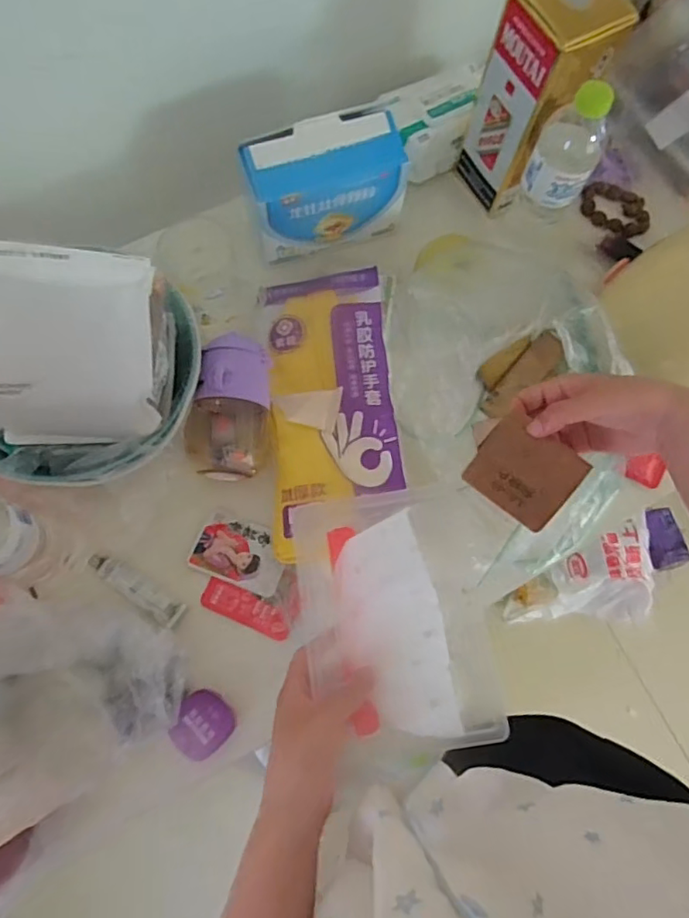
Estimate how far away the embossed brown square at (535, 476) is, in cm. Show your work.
Opposite edges: (485, 436), (566, 501)
True size ≈ 8.0 cm
Size in the image = √((566 − 485)² + (501 − 436)²) = 104 px
Focal length ≈ 580 px
Depth = focal length × true size ÷ size in the image = 580 × 8.0 ÷ 104 = 44.6 cm
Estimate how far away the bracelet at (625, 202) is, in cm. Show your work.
Opposite edges: (580, 197), (650, 221)
True size ≈ 9.4 cm
Size in the image = √((650 − 580)² + (221 − 197)²) = 74 px
Depth = focal length × true size ÷ size in the image = 580 × 9.4 ÷ 74 = 73.7 cm
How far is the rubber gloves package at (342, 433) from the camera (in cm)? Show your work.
Opposite edges: (280, 284), (293, 563)
True size ≈ 30.1 cm
Size in the image = √((293 − 280)² + (563 − 284)²) = 279 px
Depth = focal length × true size ÷ size in the image = 580 × 30.1 ÷ 279 = 62.6 cm
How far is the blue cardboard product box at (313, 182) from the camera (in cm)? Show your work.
Opposite edges: (252, 202), (408, 159)
True size ≈ 18.5 cm
Size in the image = √((408 − 252)² + (202 − 159)²) = 162 px
Depth = focal length × true size ÷ size in the image = 580 × 18.5 ÷ 162 = 66.2 cm
